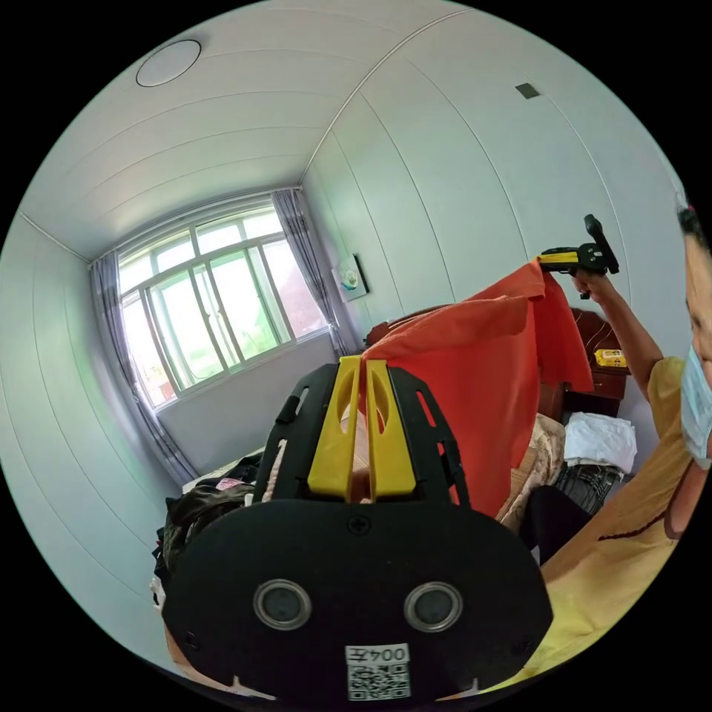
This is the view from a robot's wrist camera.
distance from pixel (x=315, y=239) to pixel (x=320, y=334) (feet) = 4.1
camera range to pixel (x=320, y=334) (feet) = 8.5
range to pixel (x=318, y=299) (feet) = 8.1
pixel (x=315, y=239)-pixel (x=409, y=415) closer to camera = pixel (x=409, y=415)
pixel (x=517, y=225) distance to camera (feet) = 2.6
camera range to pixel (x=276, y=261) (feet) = 7.6
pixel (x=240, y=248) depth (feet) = 6.8
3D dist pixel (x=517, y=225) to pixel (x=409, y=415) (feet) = 4.4
